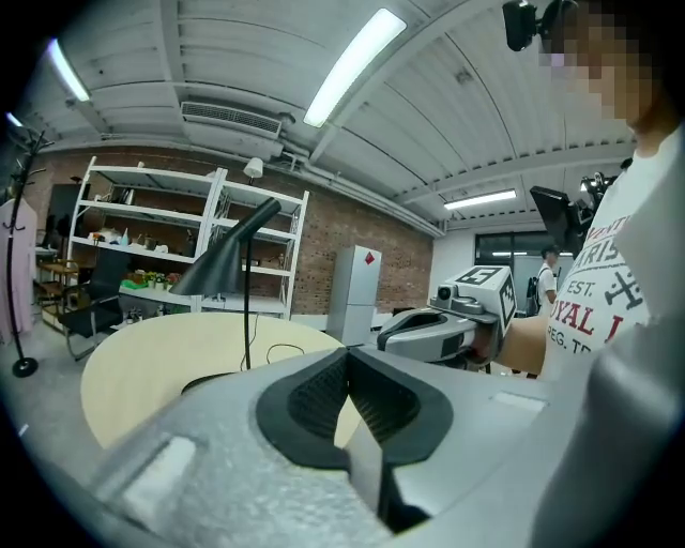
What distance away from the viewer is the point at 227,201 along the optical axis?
170.8 cm

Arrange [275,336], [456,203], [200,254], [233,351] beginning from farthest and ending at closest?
[456,203] > [200,254] > [275,336] > [233,351]

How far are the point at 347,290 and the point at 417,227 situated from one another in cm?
248.1

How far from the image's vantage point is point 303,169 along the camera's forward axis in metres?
2.034

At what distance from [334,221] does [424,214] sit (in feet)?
7.721

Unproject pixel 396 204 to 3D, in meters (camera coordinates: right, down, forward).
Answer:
(0.947, -1.182, 2.681)

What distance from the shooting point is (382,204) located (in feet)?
9.011

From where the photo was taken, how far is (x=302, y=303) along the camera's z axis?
2.418 m

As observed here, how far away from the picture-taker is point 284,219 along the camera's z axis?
2185mm

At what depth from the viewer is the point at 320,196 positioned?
246.2 centimetres

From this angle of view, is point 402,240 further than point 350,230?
Yes

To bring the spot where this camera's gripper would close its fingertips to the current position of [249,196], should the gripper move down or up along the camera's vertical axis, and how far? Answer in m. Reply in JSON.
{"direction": "up", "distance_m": 0.914}

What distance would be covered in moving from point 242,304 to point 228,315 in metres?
0.801

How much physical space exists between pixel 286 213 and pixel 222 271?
2.154 metres

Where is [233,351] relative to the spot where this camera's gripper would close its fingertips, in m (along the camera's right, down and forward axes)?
(-0.427, 0.256, 0.399)

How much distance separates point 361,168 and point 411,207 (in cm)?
158.7

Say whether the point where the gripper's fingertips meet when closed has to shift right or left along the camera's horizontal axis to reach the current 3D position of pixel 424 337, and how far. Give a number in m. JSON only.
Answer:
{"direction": "right", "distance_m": 0.068}

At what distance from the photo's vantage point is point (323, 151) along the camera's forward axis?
6.690ft

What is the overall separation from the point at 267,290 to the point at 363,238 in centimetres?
186.0

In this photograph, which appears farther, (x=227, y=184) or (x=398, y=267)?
(x=398, y=267)

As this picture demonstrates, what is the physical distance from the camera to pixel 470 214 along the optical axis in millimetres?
2963

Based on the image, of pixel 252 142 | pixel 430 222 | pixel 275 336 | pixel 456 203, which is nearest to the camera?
pixel 275 336

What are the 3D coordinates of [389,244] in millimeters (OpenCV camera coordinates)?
(941, -549, 3233)

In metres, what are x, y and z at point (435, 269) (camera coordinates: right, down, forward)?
(2.451, -0.050, 3.975)

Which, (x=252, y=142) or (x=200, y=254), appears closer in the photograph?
(x=200, y=254)

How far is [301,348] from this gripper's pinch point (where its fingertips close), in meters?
0.629

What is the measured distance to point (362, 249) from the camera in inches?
86.36
